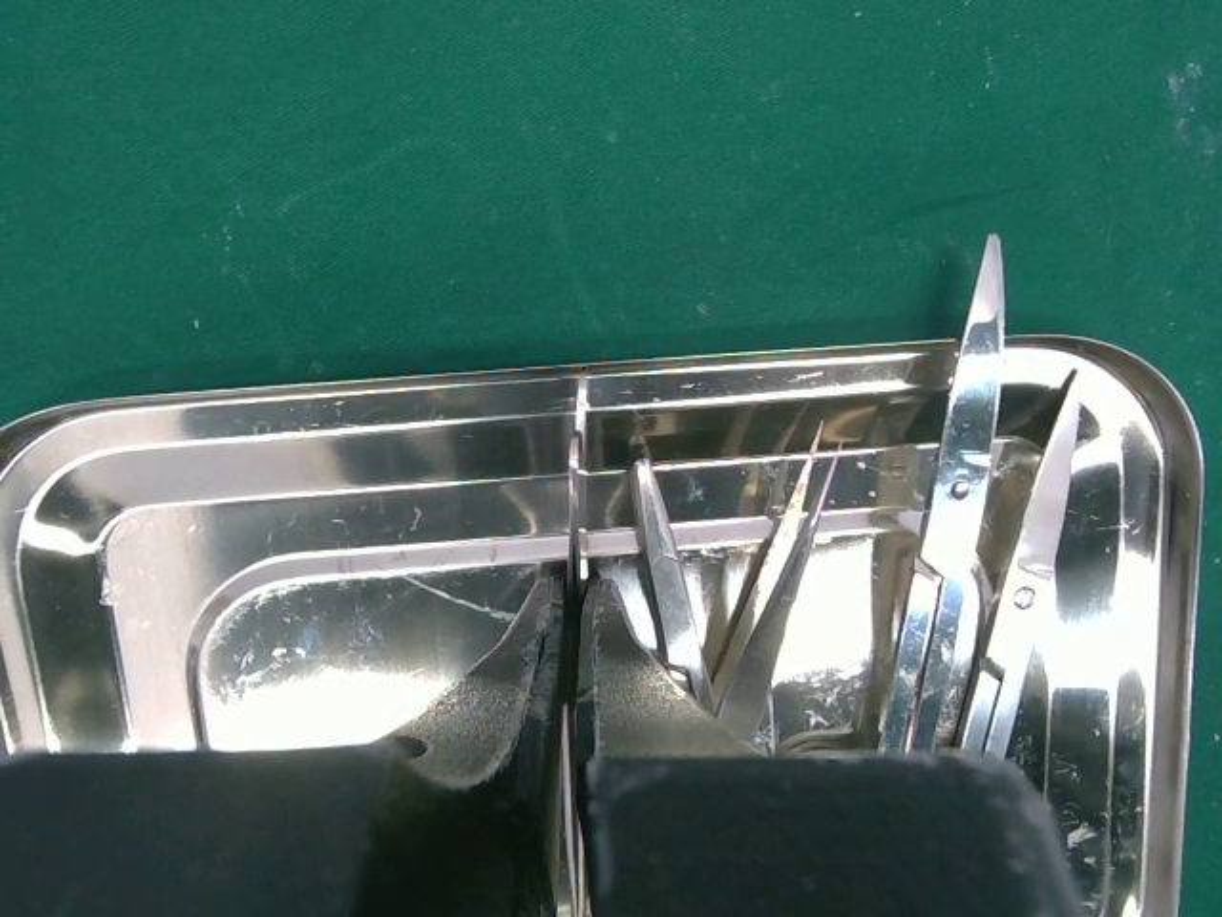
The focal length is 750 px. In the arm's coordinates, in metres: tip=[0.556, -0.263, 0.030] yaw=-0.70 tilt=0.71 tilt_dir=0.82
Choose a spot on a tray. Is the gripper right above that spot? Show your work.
Tray: at (270, 568)
Spot straight below the gripper: (582, 580)
Error right in the image ≈ -0.063 m
Error up in the image ≈ 0.003 m
Image right, in the arm's axes = (cos(yaw), sin(yaw)) = (cos(-0.70), sin(-0.70)) = (0.765, -0.644)
Image up, in the arm's axes = (-sin(yaw), cos(yaw)) = (0.644, 0.765)
Move = error right × image right + error up × image up = -0.063 × (0.765, -0.644) + 0.003 × (0.644, 0.765) = (-0.046, 0.043) m
Target = tip + move = (0.556, -0.263) + (-0.046, 0.043) = (0.510, -0.220) m
Length of the move = √((-0.046)² + 0.043²) = 0.063 m
Lined up (within 0.02 m)? 0.063 ≥ 0.02, so no
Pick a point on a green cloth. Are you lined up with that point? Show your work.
Green cloth: at (260, 191)
Spot straight below the gripper: (582, 580)
Error right in the image ≈ -0.060 m
Error up in the image ≈ 0.076 m
Image right, in the arm's axes = (cos(yaw), sin(yaw)) = (cos(-0.70), sin(-0.70)) = (0.765, -0.644)
Image up, in the arm's axes = (-sin(yaw), cos(yaw)) = (0.644, 0.765)
Move = error right × image right + error up × image up = -0.060 × (0.765, -0.644) + 0.076 × (0.644, 0.765) = (0.003, 0.097) m
Target = tip + move = (0.556, -0.263) + (0.003, 0.097) = (0.559, -0.166) m
Length of the move = √(0.003² + 0.097²) = 0.097 m
Lined up (within 0.02 m)? 0.097 ≥ 0.02, so no
